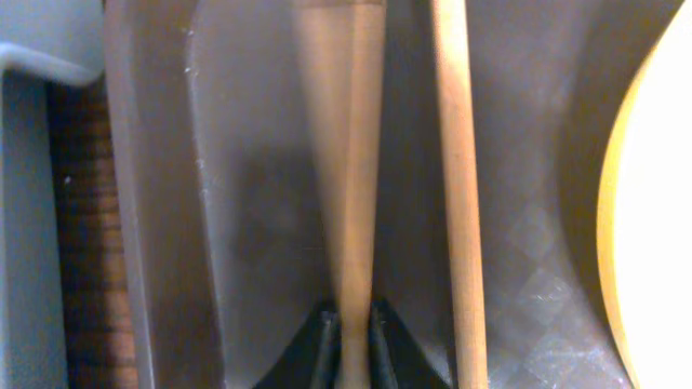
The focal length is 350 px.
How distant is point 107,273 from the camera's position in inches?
3.64

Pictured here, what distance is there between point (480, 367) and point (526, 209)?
0.04 m

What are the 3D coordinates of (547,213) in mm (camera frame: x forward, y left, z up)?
(92, -53, -5)

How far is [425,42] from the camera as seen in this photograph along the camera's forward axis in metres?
0.09

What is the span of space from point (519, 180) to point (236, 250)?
0.08 metres

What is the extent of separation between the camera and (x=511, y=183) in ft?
0.30

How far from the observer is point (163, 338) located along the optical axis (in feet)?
0.28

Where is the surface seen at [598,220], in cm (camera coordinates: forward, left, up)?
(9.1, -6.5, -0.7)

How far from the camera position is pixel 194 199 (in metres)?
0.09

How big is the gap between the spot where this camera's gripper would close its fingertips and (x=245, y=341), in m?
0.03

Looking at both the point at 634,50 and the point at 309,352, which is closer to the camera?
the point at 309,352

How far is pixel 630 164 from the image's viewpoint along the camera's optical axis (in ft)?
0.28

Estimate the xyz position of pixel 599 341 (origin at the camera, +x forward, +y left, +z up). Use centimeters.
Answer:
(9.2, -6.6, -3.9)

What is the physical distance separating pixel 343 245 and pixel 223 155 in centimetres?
4.1

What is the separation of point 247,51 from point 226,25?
10 mm

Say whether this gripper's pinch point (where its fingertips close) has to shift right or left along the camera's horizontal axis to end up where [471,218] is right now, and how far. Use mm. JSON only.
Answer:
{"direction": "right", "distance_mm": 31}

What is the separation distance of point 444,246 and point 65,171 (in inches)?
4.00

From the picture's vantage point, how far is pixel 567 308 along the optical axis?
0.301ft

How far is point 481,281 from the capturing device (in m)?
0.09

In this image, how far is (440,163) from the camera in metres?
0.09

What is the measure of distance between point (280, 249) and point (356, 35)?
59 millimetres

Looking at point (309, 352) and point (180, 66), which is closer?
point (309, 352)

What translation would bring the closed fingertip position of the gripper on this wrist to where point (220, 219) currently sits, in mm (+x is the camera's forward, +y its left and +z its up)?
(1, 34, 27)

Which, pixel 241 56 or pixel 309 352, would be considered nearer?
pixel 309 352
